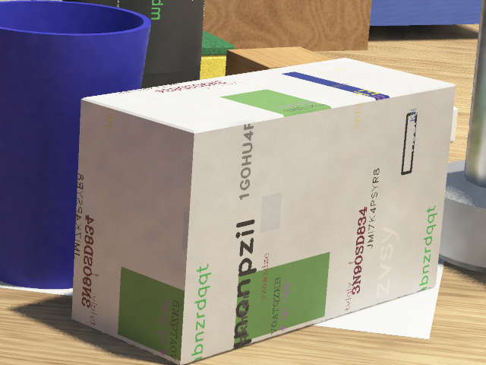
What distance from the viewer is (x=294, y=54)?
3.306 feet

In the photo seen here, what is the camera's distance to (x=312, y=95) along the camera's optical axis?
708 mm

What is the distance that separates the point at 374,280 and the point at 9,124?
16.5cm

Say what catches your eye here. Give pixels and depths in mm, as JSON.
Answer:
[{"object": "box", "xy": [257, 203], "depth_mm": 671}]

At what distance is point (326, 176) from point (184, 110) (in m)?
0.068

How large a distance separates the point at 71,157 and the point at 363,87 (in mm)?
124

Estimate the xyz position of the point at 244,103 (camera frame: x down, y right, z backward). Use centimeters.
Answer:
(-3.1, 0.0, -68.5)

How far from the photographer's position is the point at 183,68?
98.4 cm

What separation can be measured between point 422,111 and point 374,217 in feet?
0.161

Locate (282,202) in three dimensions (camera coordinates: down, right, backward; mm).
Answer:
(8, 15, -682)

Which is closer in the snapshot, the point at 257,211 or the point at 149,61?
the point at 257,211

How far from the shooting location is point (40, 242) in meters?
0.727

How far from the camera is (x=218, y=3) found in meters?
1.232

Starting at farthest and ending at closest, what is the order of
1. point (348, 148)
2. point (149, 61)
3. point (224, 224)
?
point (149, 61) > point (348, 148) > point (224, 224)

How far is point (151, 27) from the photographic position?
3.162 feet

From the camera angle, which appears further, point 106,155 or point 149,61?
point 149,61

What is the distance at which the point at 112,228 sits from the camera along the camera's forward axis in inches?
26.60

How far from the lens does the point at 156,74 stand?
3.191ft
